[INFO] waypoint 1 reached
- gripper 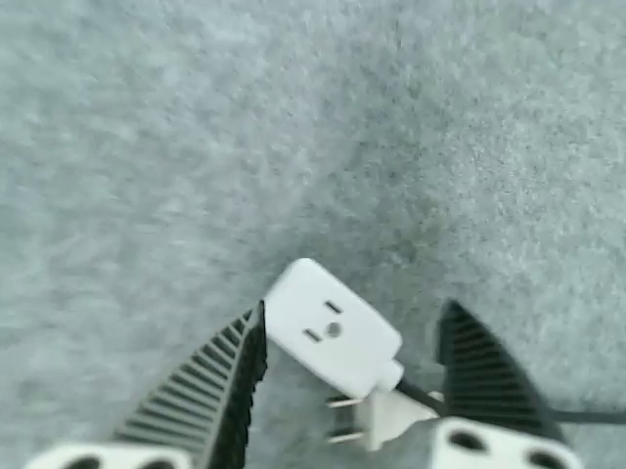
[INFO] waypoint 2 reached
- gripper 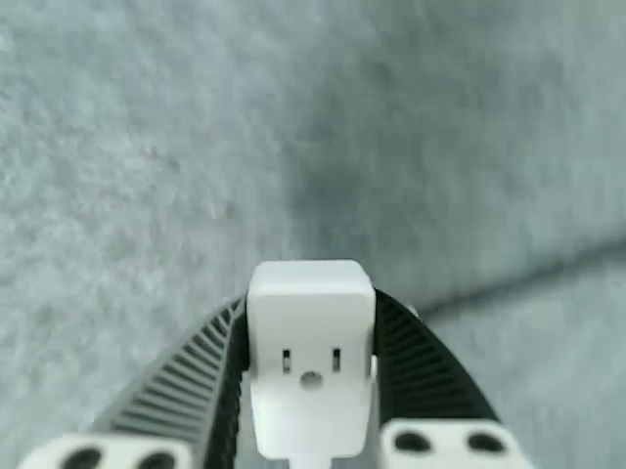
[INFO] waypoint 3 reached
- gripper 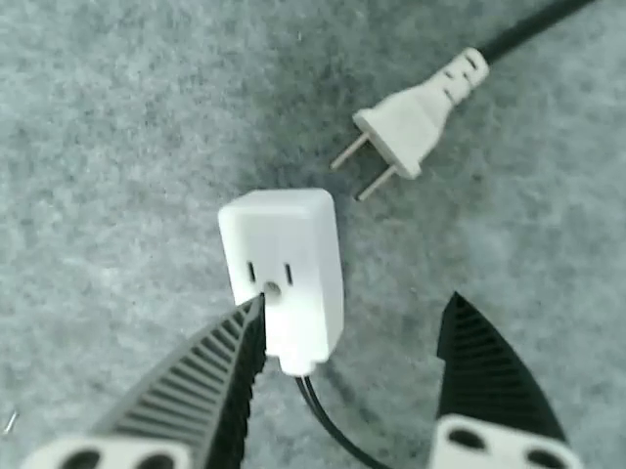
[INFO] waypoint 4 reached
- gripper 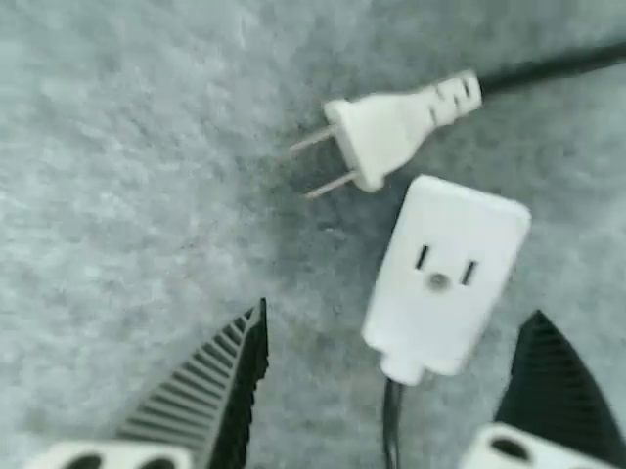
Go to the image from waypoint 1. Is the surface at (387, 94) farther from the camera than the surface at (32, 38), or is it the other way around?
surface at (387, 94)

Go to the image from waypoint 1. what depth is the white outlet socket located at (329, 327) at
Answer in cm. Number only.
14.8

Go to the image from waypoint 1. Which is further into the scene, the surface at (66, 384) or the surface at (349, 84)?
surface at (349, 84)

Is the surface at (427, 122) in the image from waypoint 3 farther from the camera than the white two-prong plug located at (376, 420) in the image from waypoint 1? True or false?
False.

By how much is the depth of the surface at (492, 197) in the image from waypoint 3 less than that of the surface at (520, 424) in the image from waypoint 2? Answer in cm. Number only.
4.0

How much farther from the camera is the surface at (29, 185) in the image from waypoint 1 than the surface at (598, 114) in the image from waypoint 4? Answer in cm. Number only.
2.4

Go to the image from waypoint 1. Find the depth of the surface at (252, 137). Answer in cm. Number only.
17.0

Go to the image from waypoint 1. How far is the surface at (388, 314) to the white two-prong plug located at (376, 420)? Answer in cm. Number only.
4.1

